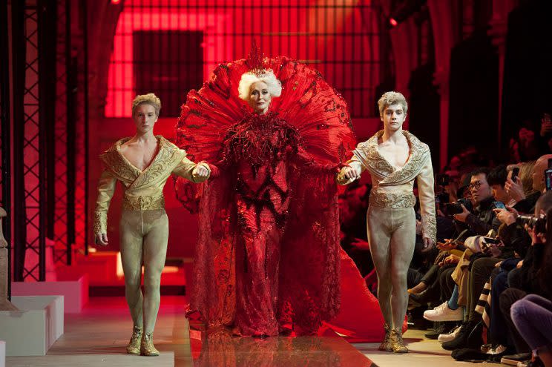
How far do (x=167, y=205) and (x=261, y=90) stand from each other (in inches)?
750

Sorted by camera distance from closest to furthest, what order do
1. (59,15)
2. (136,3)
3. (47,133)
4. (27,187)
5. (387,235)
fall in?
(387,235) → (27,187) → (47,133) → (59,15) → (136,3)

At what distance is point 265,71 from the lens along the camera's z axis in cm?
1387

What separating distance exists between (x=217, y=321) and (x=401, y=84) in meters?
21.5

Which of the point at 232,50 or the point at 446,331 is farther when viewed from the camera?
the point at 232,50

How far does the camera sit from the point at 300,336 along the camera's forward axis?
13608 millimetres

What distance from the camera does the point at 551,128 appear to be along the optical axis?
51.5 feet

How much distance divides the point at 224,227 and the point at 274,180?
0.75m

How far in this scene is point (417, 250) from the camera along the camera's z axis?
1732 cm

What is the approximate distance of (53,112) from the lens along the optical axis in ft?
82.9

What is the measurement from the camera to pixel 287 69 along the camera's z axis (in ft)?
47.3

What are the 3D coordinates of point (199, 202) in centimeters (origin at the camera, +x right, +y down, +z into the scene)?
(-56, 13, 1426)

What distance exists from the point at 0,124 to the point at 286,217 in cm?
274

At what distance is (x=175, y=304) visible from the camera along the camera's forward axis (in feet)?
68.4

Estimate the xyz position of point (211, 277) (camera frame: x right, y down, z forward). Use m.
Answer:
(-0.46, 0.67, 13.93)

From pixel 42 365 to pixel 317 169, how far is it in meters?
2.72

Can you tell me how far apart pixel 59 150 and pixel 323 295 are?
18400 mm

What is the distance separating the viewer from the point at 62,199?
1259 inches

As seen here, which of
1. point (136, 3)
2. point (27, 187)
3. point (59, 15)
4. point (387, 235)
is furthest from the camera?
point (136, 3)

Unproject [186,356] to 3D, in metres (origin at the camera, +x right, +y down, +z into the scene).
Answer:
(-0.58, 1.13, 12.81)

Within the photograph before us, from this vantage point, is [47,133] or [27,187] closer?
[27,187]

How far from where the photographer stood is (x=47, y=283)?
59.5ft

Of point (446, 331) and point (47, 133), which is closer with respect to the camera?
point (446, 331)
